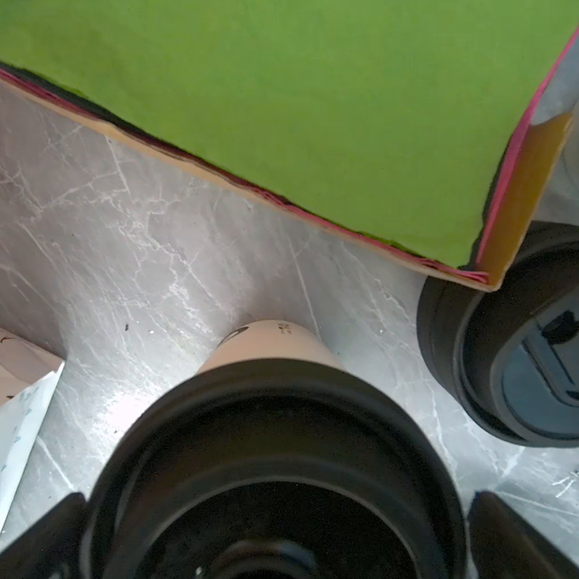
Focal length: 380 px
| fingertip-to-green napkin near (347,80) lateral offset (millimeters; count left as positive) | -23 |
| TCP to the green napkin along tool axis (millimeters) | 94 |
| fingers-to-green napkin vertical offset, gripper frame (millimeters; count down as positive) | -90 |
